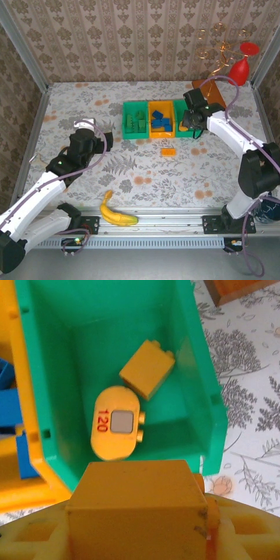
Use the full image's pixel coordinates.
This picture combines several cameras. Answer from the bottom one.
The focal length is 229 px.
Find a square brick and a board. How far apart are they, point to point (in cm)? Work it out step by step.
Square brick: pixel (146, 369), depth ≈ 19.4 cm
Board: pixel (238, 289), depth ≈ 21.1 cm
Offset in the image plane ≈ 11.7 cm
Depth offset = 21.1 - 19.4 = 1.7 cm
Straight-line distance = √(offset in the image plane² + depth offset²) = √(11.7² + 1.7²) = 11.8 cm
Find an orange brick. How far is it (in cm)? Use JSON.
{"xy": [133, 496], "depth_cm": 6.1}
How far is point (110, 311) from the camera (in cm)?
22.3
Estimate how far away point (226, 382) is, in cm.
22.3
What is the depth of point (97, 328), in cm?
23.2
